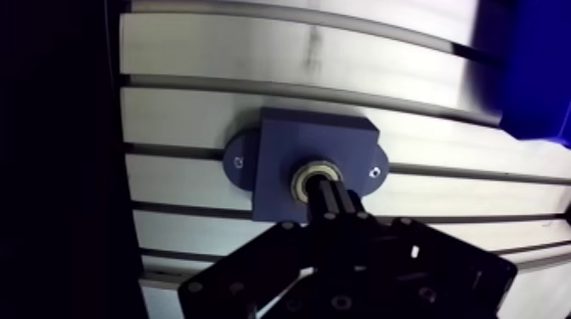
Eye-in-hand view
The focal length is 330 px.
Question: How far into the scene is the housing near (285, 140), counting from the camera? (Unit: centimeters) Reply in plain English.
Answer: Roughly 19.7 cm from the viewpoint.

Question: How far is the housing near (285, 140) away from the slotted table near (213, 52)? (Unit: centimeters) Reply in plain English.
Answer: They're about 7.1 cm apart.

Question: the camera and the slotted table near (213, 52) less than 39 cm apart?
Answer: yes

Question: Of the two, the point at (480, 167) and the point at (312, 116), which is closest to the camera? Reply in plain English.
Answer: Closer: the point at (312, 116)

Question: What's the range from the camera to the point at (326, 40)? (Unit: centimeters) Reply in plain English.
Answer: Looks like 19.4 cm.

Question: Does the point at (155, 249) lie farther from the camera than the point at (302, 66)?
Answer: yes

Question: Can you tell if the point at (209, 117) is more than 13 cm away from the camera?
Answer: yes

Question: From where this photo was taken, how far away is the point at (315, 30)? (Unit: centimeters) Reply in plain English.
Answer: 19.0 cm or so.

